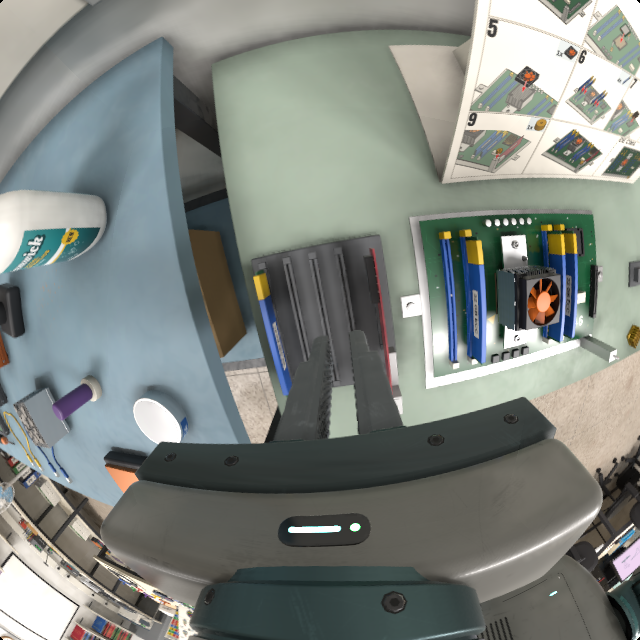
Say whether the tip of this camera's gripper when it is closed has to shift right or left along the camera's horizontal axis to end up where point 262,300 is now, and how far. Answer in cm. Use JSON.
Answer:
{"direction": "left", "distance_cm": 7.0}

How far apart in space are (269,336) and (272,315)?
2.2cm

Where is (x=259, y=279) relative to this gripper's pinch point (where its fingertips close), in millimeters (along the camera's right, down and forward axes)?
(-72, -59, 38)

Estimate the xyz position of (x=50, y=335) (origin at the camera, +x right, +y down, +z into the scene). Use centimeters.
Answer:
(-37.0, 2.1, 24.0)

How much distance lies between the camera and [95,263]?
209 millimetres

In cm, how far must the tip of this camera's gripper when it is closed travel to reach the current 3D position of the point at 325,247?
11.1

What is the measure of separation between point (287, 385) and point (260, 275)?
116mm

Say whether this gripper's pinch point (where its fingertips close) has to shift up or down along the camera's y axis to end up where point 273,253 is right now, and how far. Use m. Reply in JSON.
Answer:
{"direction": "up", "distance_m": 0.091}

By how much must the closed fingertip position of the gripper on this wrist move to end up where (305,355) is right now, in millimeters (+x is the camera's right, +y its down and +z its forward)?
(-32, 17, 83)

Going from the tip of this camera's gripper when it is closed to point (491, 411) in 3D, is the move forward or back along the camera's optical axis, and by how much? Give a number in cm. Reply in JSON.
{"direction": "back", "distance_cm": 14.0}

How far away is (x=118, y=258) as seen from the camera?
0.678 feet

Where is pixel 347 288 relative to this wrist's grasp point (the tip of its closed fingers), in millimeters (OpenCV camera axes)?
(11, -53, 61)

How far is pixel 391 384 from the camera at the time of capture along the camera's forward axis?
0.780ft

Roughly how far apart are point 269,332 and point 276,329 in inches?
0.62

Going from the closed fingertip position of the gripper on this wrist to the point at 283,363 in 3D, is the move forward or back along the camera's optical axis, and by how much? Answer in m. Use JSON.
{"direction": "forward", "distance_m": 0.069}

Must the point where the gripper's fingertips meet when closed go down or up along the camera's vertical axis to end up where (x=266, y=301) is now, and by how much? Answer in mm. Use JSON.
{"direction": "up", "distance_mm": 39}

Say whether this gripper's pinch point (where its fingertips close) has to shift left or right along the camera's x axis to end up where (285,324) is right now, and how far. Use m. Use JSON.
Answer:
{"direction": "left", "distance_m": 0.053}

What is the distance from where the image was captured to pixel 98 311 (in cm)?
22.3

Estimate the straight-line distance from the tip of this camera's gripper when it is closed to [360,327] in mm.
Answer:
83

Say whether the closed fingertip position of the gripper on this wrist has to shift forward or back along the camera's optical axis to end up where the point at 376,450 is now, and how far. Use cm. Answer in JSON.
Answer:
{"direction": "back", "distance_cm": 14.1}
